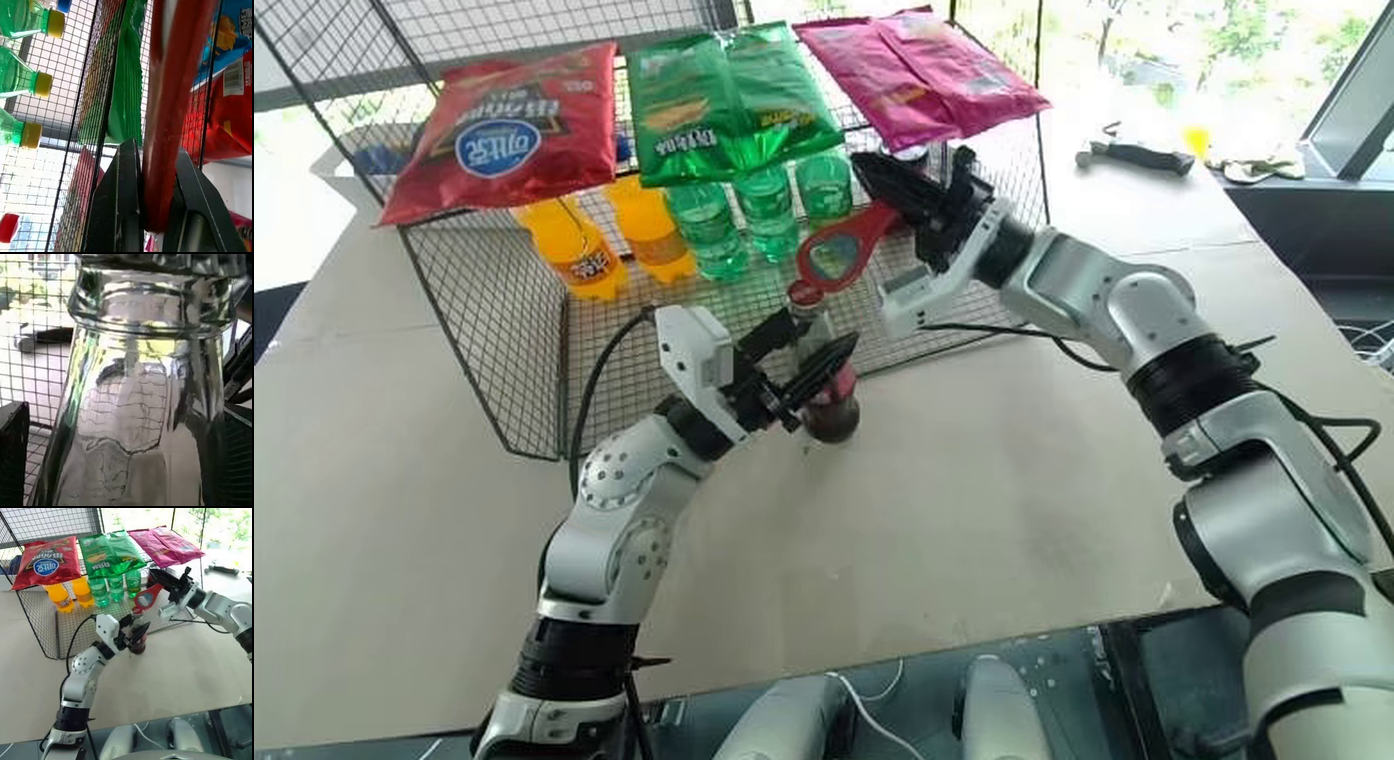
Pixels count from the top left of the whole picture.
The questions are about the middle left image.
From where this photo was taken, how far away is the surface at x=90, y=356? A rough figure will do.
About 8 centimetres
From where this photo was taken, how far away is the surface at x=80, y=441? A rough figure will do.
About 8 centimetres
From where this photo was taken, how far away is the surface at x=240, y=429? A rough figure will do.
About 9 centimetres
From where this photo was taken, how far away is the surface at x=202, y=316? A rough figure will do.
About 8 centimetres
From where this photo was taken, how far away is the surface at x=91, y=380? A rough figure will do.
About 8 centimetres
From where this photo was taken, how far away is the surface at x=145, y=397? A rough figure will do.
About 8 centimetres
